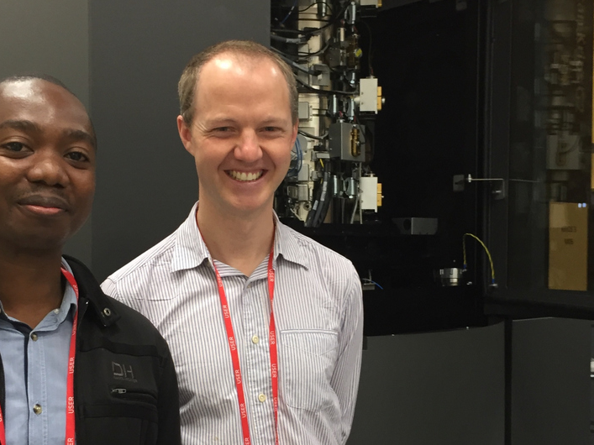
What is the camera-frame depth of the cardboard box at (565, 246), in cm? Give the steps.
Opposite edges: (568, 202), (567, 290)
Actual span parallel to the image plane ≈ 38.4 cm
Span in pixels = sqrt((568 - 567)^2 + (290 - 202)^2) = 88 px
Focal length ≈ 660 px
Depth = focal length * actual span / span in pixels = 660 * 38.4 / 88 = 288.0 cm
